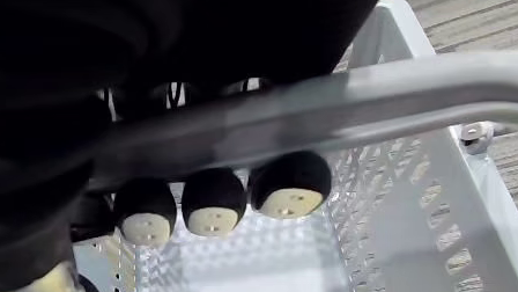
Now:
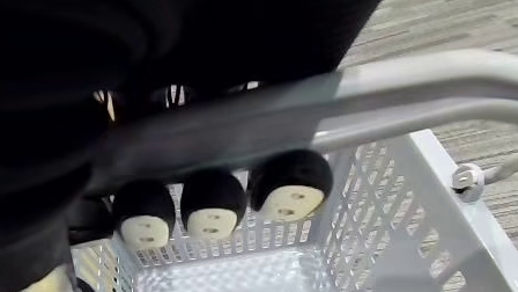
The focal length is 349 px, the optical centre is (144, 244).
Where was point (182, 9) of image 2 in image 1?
on the gripper
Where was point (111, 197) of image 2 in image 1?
on the gripper
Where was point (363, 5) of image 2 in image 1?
on the gripper
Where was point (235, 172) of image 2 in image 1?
on the gripper
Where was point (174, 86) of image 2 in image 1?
on the gripper
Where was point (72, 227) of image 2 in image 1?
on the gripper
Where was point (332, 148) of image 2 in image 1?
on the gripper
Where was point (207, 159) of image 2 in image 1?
on the gripper
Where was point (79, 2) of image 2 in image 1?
on the gripper
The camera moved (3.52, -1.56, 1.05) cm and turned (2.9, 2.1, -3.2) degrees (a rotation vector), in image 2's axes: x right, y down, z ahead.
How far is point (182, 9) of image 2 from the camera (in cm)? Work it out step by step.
Match in image 1: it moves with the camera, so can't triangulate
Depth by eye: about 5.6 cm
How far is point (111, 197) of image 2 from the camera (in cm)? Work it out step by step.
Match in image 1: it moves with the camera, so can't triangulate
Depth by eye: about 9.4 cm
